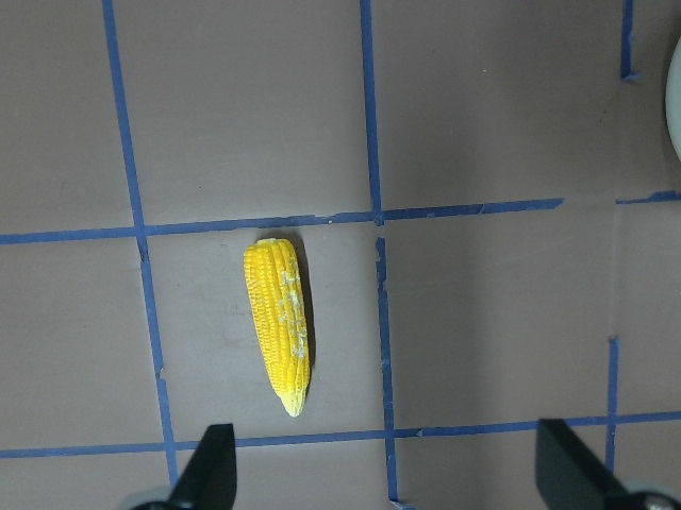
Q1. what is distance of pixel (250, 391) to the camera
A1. The camera sees pixel (250, 391) at a depth of 52.9 centimeters.

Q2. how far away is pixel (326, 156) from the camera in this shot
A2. The camera depth at pixel (326, 156) is 48.2 centimeters.

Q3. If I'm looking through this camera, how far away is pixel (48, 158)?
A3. The estimated depth of pixel (48, 158) from the camera is 48.3 centimeters.

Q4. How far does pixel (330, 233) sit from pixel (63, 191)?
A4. The distance of pixel (63, 191) from pixel (330, 233) is about 26.9 centimeters.

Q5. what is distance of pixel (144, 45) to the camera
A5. The camera's distance to pixel (144, 45) comes out to 46.3 centimeters.

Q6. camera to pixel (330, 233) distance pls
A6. The distance between the lens and pixel (330, 233) is 49.7 centimeters.

